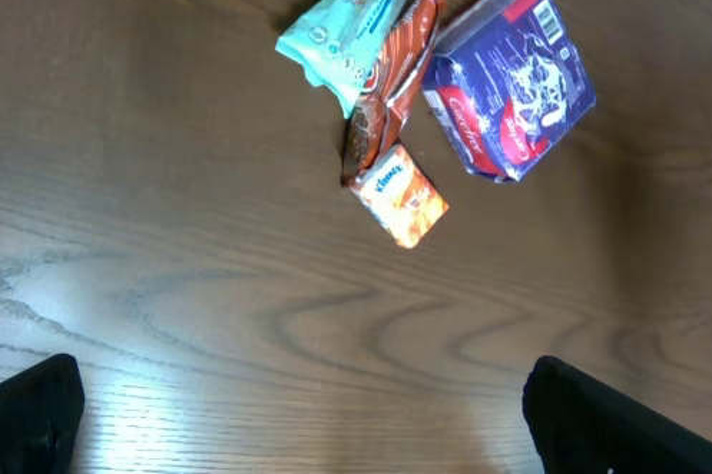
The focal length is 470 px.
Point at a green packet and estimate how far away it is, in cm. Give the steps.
Location: (334, 37)
Endpoints: (313, 8), (382, 42)
Apparent size = sqrt((382 - 313)^2 + (42 - 8)^2) = 77 px
Physical size: about 5.7 cm
Distance from the camera = focal length * physical size / apparent size = 470 * 5.7 / 77 = 34.8 cm
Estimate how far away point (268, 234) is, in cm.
37.2
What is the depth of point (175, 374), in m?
0.360
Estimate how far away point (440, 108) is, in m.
0.389
